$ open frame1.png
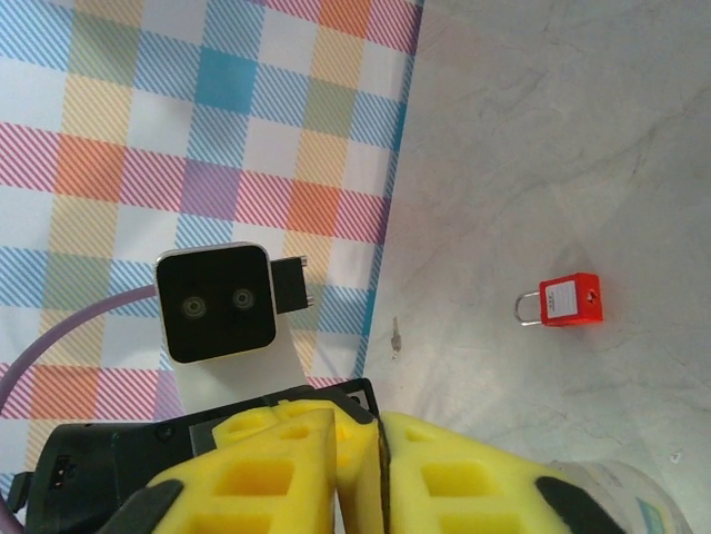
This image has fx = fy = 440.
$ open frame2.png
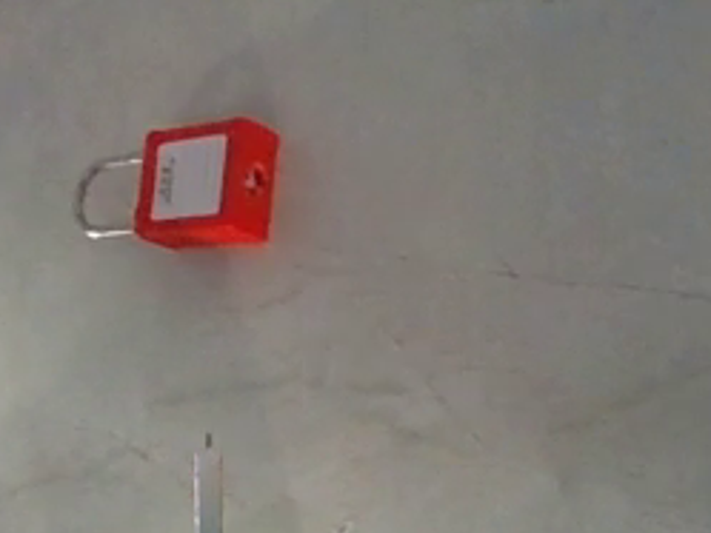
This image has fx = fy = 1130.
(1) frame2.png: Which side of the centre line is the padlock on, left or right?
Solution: left
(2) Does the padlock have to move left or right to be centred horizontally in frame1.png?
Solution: left
